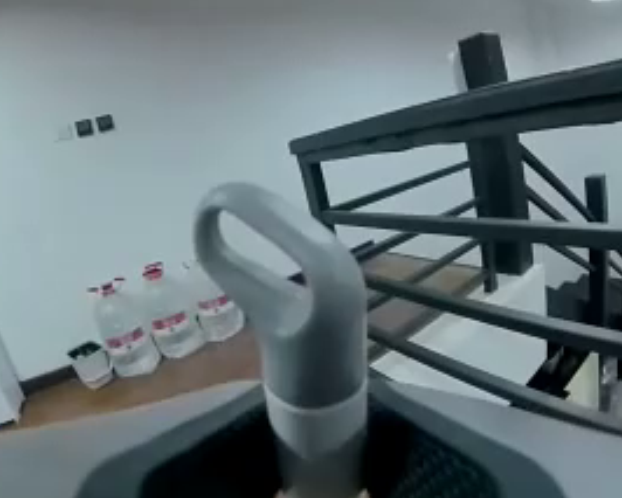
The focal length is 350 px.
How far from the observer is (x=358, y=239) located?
2.871 m

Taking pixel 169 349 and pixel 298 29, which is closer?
pixel 169 349

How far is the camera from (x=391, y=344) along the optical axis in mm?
962

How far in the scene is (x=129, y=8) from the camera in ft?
5.698

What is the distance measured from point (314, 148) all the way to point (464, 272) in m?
1.157

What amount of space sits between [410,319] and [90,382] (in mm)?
1767

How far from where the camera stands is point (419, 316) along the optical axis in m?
1.443

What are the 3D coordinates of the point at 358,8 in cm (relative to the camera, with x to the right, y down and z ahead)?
(38.9, -200.8, 253.3)

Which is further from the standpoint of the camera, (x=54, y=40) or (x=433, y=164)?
(x=433, y=164)

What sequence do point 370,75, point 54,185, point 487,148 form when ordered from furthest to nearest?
1. point 370,75
2. point 54,185
3. point 487,148

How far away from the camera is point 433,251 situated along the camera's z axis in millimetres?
3360

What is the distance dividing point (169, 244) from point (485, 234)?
1.959 m

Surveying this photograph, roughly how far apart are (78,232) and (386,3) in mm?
3040

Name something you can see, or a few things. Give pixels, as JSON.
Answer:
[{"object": "grey loop handle", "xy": [295, 319]}]

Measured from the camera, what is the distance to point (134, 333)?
1871 millimetres

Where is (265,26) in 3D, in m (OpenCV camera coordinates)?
(-0.337, -1.551, 2.187)

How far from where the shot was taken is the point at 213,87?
6.904 ft

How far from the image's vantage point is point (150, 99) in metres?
1.931
